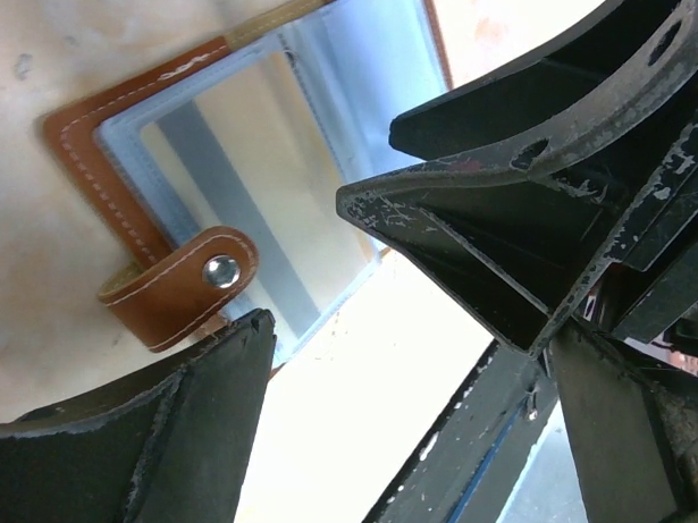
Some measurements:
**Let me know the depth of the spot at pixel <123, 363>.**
0.149 meters

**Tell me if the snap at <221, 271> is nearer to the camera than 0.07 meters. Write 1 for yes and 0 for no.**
0

